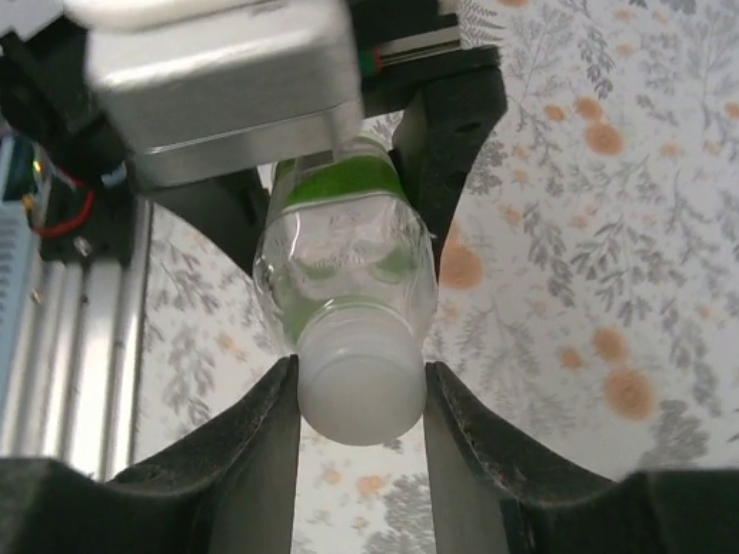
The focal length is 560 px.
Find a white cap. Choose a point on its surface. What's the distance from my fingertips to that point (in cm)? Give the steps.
Where the fingertips would meet: at (364, 372), depth ≈ 14.9 cm
White cap: at (360, 356), depth ≈ 13.5 cm
Forward = object depth - fingertip depth = 13.5 - 14.9 = -1.4 cm
Right of the fingertips ≈ -0.1 cm
Down from the fingertips ≈ -0.6 cm
Distance = √(forward² + right² + down²) = √((-1.4)² + (-0.1)² + (-0.6)²) = 1.5 cm
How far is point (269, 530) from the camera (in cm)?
9.5
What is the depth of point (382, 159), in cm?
20.0
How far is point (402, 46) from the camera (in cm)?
14.5
